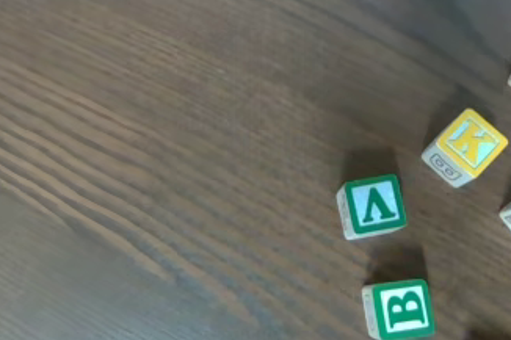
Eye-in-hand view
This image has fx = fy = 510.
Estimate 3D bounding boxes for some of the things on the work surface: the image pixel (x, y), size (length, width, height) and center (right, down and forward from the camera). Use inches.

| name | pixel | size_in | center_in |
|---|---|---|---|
| alphabet block | [464, 149] | [1.3, 1.2, 1.2] | [4.8, -0.4, 12.2] |

